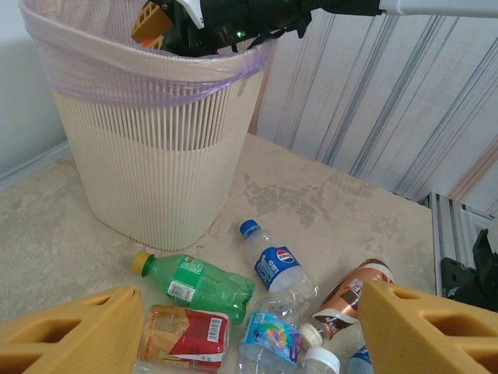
Prompt: If the blue-capped bottle located at (272, 265) were shoved straight toward the green bottle located at (194, 279), which way would it slide in the camera's view, left or right?
[1] right
[2] left
Response: [2] left

Prompt: If a plate must go to the right of both the blue-capped bottle located at (272, 265) and the green bottle located at (194, 279) in the image, which one must it go beside, the blue-capped bottle located at (272, 265) or the green bottle located at (194, 279)?
[1] the green bottle
[2] the blue-capped bottle
Response: [2] the blue-capped bottle

